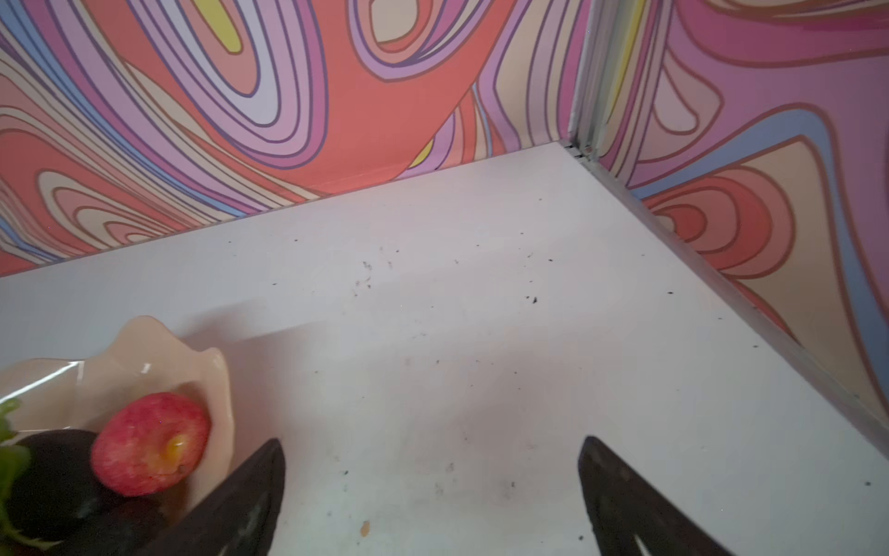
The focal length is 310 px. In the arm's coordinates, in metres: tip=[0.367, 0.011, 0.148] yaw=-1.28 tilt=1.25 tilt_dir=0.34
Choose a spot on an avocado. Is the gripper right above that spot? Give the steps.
Avocado: pixel (60, 495)
Spot straight below the gripper: (459, 528)
Offset right in the picture ≈ -0.236 m
Offset up in the picture ≈ 0.015 m
Picture right, in the arm's axes = (cos(yaw), sin(yaw)) = (cos(-1.28), sin(-1.28)) = (0.287, -0.958)
Picture up, in the arm's axes = (-sin(yaw), cos(yaw)) = (0.958, 0.287)
Move = offset right · picture right + offset up · picture up = -0.236 · (0.287, -0.958) + 0.015 · (0.958, 0.287) = (-0.053, 0.230) m
Goal = tip + move = (0.367, 0.011) + (-0.053, 0.230) = (0.314, 0.241) m
Length of the move = √((-0.053)² + 0.230²) = 0.236 m
Lined up (within 0.02 m)? 0.236 ≥ 0.02, so no
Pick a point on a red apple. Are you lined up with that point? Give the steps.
Red apple: pixel (149, 445)
Spot straight below the gripper: (459, 528)
Offset right in the picture ≈ -0.181 m
Offset up in the picture ≈ 0.036 m
Picture right, in the arm's axes = (cos(yaw), sin(yaw)) = (cos(-1.28), sin(-1.28)) = (0.287, -0.958)
Picture up, in the arm's axes = (-sin(yaw), cos(yaw)) = (0.958, 0.287)
Move = offset right · picture right + offset up · picture up = -0.181 · (0.287, -0.958) + 0.036 · (0.958, 0.287) = (-0.017, 0.184) m
Goal = tip + move = (0.367, 0.011) + (-0.017, 0.184) = (0.350, 0.195) m
Length of the move = √((-0.017)² + 0.184²) = 0.185 m
Lined up (within 0.02 m)? 0.185 ≥ 0.02, so no
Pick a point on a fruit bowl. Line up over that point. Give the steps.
Fruit bowl: pixel (72, 394)
Spot straight below the gripper: (459, 528)
Offset right in the picture ≈ -0.301 m
Offset up in the picture ≈ 0.084 m
Picture right, in the arm's axes = (cos(yaw), sin(yaw)) = (cos(-1.28), sin(-1.28)) = (0.287, -0.958)
Picture up, in the arm's axes = (-sin(yaw), cos(yaw)) = (0.958, 0.287)
Move = offset right · picture right + offset up · picture up = -0.301 · (0.287, -0.958) + 0.084 · (0.958, 0.287) = (-0.006, 0.312) m
Goal = tip + move = (0.367, 0.011) + (-0.006, 0.312) = (0.361, 0.323) m
Length of the move = √((-0.006)² + 0.312²) = 0.312 m
Already lined up (within 0.02 m)? 0.312 ≥ 0.02, so no
